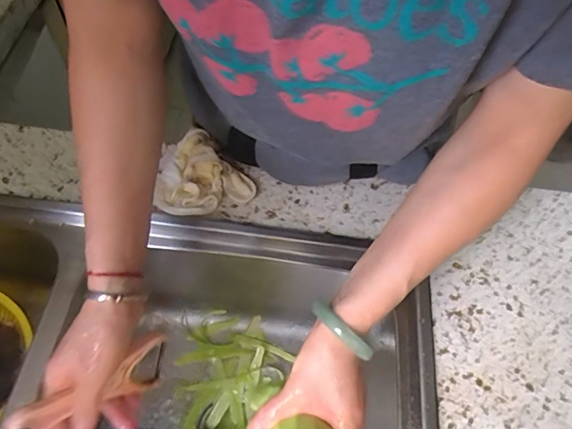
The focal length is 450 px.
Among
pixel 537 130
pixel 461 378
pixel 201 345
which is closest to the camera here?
pixel 537 130

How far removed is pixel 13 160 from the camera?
1.846ft

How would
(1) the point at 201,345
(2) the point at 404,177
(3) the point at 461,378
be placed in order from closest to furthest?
(3) the point at 461,378 → (2) the point at 404,177 → (1) the point at 201,345

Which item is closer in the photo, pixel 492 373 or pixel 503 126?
pixel 503 126

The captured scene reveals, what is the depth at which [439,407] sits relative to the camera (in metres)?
0.45

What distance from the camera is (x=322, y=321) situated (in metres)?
0.38

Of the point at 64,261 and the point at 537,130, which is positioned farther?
the point at 64,261

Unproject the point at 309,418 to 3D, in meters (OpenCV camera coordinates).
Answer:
(0.019, 0.165, 0.364)

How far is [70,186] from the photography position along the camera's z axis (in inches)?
21.61

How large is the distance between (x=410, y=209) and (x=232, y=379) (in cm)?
39.1

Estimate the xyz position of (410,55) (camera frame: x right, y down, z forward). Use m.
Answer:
(0.074, -0.094, 0.267)

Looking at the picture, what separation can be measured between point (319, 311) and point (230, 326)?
1.062 feet

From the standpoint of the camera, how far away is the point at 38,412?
1.127ft

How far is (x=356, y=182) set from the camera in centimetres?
57.5

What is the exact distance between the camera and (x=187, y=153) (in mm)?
549

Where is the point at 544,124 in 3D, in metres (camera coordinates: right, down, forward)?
(0.194, -0.068, 0.338)

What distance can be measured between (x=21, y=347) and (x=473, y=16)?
65.1cm

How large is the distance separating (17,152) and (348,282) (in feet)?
1.47

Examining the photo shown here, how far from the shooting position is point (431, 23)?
0.819 ft

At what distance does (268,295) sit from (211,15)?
48.1 cm

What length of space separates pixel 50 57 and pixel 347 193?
25.39 inches

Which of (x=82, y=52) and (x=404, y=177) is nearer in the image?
(x=82, y=52)

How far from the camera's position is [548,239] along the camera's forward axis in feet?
1.81
